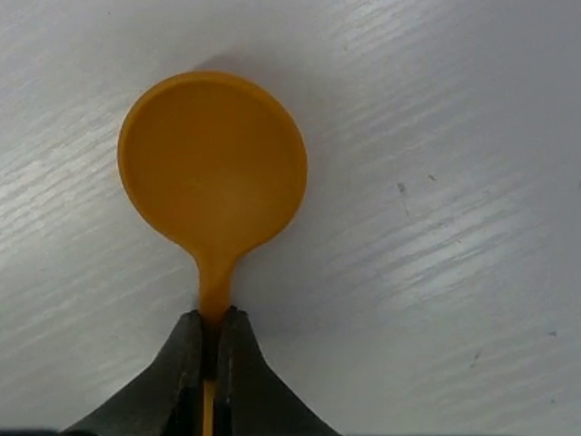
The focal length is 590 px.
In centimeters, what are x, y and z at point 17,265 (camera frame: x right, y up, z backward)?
(-7.0, -1.2, -14.4)

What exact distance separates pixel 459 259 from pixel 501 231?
0.039ft

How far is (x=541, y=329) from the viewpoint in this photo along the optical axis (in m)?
0.156

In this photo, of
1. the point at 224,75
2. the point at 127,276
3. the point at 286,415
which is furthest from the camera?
the point at 127,276

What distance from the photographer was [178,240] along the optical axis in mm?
132

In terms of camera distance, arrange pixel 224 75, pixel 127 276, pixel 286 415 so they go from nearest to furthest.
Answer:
pixel 286 415 → pixel 224 75 → pixel 127 276

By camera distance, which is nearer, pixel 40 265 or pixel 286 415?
pixel 286 415

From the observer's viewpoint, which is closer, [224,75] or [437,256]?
[224,75]

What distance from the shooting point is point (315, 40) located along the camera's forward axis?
13.4 centimetres

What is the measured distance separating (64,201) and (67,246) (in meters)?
0.011

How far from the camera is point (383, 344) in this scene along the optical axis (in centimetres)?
15.4

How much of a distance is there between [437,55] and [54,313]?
11.3cm

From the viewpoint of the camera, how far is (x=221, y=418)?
0.083 meters

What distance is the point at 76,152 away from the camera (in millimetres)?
138

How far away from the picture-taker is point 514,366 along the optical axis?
0.158 metres

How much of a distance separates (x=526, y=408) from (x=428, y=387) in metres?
0.028

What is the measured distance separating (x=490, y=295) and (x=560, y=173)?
0.111 ft

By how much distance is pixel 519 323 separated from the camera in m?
0.155

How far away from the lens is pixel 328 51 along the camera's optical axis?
0.135 meters

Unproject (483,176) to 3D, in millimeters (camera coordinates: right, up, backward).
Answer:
(45, 10, -145)

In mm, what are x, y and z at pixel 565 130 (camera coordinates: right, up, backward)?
(63, 20, -143)

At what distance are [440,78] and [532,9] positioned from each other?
0.94 inches

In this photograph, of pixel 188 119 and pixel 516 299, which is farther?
pixel 516 299
